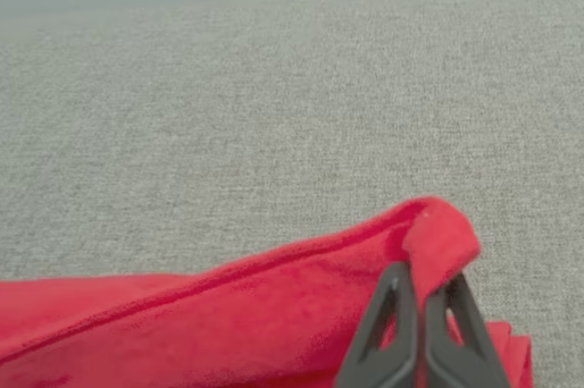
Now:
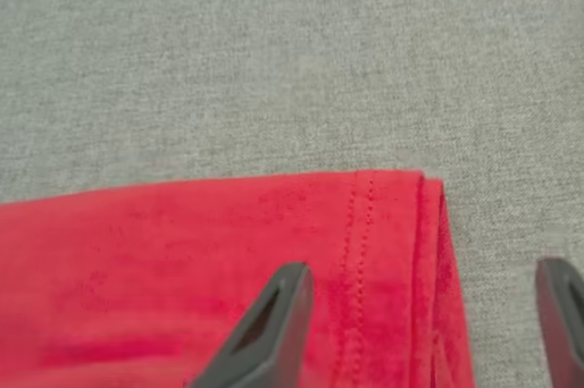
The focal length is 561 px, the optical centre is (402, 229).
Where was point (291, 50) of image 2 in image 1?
[379, 195]
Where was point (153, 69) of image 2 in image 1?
[243, 204]
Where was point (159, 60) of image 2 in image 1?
[249, 194]
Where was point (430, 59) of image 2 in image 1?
[520, 217]
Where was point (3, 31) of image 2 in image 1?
[103, 148]
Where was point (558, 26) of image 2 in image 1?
out of view
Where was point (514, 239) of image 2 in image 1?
out of view
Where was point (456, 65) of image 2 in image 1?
[547, 226]
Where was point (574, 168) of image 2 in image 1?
out of view
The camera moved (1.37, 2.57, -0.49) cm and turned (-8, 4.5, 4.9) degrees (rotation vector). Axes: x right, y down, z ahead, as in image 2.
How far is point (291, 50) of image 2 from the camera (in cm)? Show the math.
Same point in image 1: (379, 195)
Lens distortion: small
Corrected for the turn = (379, 195) rotated by (8, -4.5, -4.9) degrees = (327, 119)
Shift in y = 119 - 50 = 69 px
Pixels from centre = 119 - 229 = -110 px
Depth = (focal length · move down - pixels from centre · move ahead) / shift = (561 · 2.57 - (-110) · (-0.49)) / 69 = (1441.77 - 53.9) / 69 = 1387.87 / 69 = 20.1 cm
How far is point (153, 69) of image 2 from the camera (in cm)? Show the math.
Same point in image 1: (243, 204)
Lens distortion: small
Corrected for the turn = (243, 204) rotated by (8, -4.5, -4.9) degrees = (186, 139)
Shift in y = 139 - 69 = 70 px
Pixels from centre = 139 - 229 = -90 px
Depth = (focal length · move down - pixels from centre · move ahead) / shift = (561 · 2.57 - (-90) · (-0.49)) / 70 = (1441.77 - 44.1) / 70 = 1397.67 / 70 = 20.0 cm
